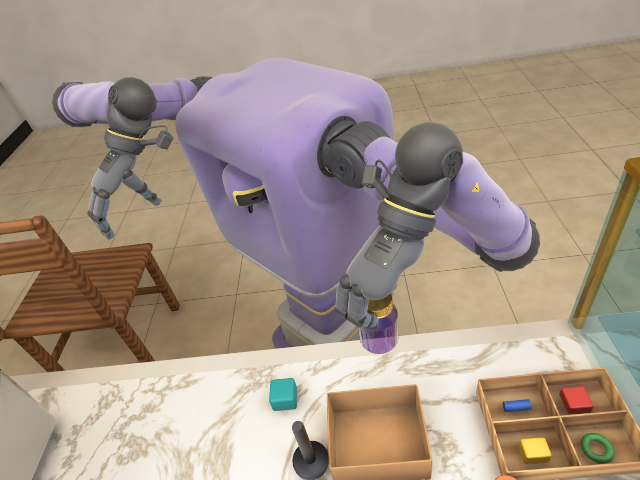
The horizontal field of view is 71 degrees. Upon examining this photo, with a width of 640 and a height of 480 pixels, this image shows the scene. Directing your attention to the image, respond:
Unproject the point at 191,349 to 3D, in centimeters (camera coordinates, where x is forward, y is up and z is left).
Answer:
(218.3, -53.5, 62.7)

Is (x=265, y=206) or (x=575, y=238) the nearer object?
(x=265, y=206)

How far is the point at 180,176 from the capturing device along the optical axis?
133.81 inches

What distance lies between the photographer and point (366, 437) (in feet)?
2.610

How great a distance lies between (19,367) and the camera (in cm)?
225.7

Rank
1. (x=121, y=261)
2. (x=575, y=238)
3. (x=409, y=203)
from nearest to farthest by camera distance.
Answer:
1. (x=409, y=203)
2. (x=121, y=261)
3. (x=575, y=238)

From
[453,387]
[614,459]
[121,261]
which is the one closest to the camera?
[614,459]

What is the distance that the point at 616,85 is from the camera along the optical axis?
3449 millimetres

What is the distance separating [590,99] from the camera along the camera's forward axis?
11.001 feet

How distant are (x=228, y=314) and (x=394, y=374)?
1565 mm

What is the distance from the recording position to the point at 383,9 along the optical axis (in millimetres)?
3782

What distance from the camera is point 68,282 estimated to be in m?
1.994

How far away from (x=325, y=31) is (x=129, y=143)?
357.2 centimetres

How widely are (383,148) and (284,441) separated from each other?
0.558 meters

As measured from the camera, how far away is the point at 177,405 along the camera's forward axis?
90.1 cm

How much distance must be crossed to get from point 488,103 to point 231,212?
305.1 cm

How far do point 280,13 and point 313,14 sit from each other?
0.917 ft

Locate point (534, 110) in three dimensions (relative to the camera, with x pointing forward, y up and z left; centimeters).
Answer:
(335.4, 97.2, -160.9)

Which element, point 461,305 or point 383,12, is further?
point 383,12

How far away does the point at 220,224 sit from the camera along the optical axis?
1188 millimetres

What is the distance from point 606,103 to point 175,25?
348.8 centimetres

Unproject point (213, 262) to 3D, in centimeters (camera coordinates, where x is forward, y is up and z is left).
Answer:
(262.6, -13.2, 62.6)
